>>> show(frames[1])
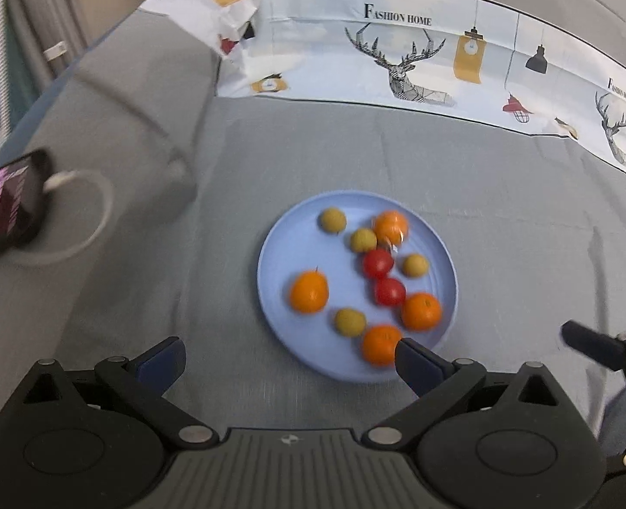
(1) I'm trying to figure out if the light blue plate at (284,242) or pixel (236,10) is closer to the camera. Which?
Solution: the light blue plate at (284,242)
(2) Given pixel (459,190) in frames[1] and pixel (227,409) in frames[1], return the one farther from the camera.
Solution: pixel (459,190) in frames[1]
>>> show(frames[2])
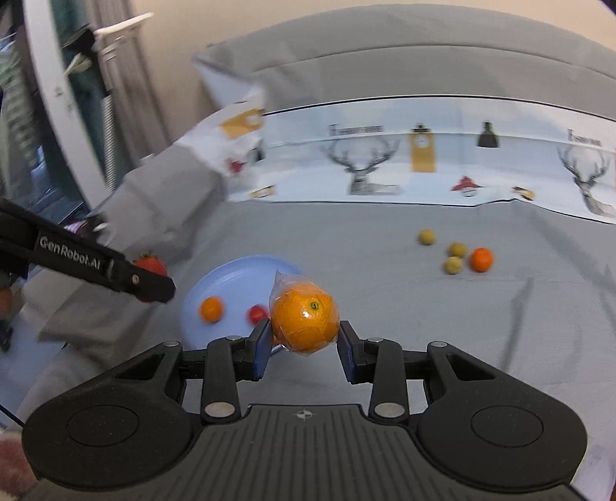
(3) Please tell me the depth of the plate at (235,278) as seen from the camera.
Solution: 460 mm
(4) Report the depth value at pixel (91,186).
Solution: 923 mm
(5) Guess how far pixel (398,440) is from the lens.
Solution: 47 mm
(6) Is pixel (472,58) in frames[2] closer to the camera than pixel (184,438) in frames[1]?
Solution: no
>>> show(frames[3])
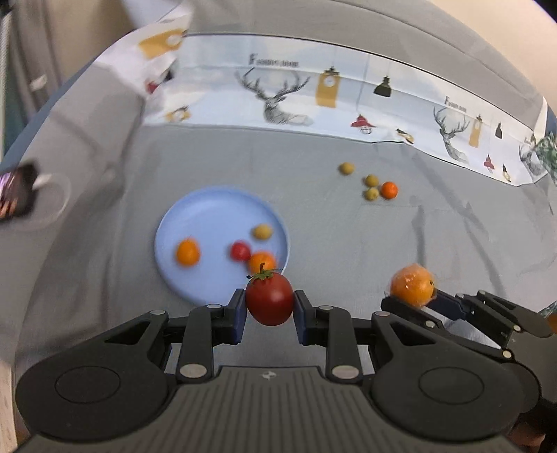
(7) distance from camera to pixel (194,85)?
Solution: 564 mm
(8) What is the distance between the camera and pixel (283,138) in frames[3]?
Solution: 550 mm
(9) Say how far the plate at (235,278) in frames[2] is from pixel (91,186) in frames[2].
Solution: 959 mm
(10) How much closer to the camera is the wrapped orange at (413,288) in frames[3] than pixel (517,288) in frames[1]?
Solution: 141 mm
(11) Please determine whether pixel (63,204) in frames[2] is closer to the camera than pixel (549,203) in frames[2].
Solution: no
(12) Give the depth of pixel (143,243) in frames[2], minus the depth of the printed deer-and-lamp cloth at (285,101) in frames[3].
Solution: -191 mm
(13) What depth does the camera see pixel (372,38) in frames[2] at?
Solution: 499 mm
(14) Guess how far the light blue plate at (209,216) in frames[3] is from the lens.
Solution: 399 mm
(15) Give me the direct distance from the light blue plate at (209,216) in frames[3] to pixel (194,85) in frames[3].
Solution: 402 mm
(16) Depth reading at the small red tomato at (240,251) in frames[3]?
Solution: 361 mm
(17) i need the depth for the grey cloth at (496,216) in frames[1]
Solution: 374 mm
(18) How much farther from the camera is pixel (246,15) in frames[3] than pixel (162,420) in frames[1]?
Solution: 386 mm
